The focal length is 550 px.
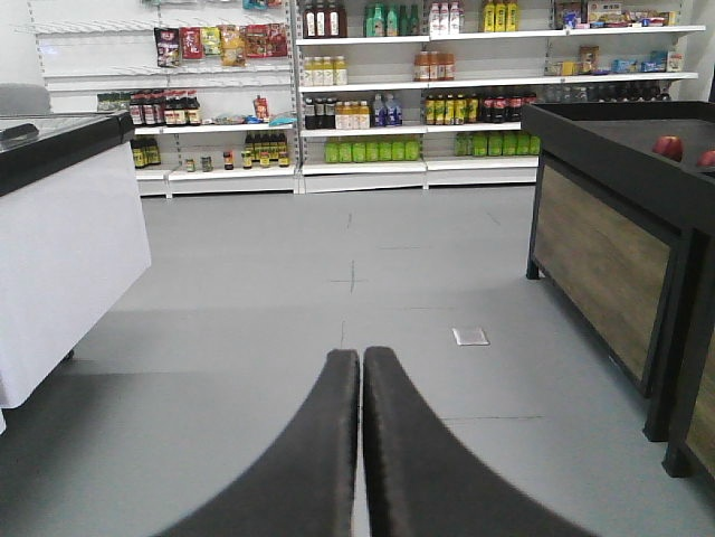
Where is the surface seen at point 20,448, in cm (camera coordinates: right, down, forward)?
(-93.0, 55.1, 155.6)

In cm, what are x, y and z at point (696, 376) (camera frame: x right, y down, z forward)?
(76.6, 28.1, 124.5)

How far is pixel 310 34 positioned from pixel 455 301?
2313mm

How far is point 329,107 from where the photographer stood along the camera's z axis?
3.97 m

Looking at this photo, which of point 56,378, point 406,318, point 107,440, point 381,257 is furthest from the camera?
point 381,257

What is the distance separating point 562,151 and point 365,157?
93.48 inches

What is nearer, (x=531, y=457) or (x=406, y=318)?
(x=531, y=457)

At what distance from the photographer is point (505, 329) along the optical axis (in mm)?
2068

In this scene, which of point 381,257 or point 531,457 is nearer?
point 531,457

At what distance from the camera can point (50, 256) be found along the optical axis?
51.49 inches

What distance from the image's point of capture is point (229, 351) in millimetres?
1992

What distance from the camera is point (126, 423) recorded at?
5.372 ft

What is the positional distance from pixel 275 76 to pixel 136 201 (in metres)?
2.55

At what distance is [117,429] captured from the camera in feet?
5.30

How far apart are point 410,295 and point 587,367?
0.78m

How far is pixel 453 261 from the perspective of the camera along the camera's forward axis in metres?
2.71

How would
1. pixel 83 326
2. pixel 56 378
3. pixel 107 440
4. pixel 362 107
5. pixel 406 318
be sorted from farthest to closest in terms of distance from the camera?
pixel 362 107
pixel 406 318
pixel 56 378
pixel 107 440
pixel 83 326

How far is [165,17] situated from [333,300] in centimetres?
277.4

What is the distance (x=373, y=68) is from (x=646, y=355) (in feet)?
10.20

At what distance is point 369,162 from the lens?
411.2 centimetres

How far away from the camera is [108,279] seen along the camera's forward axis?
5.264ft

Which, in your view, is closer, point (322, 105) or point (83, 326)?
point (83, 326)

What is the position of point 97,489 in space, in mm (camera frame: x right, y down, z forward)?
(-643, 600, 1402)
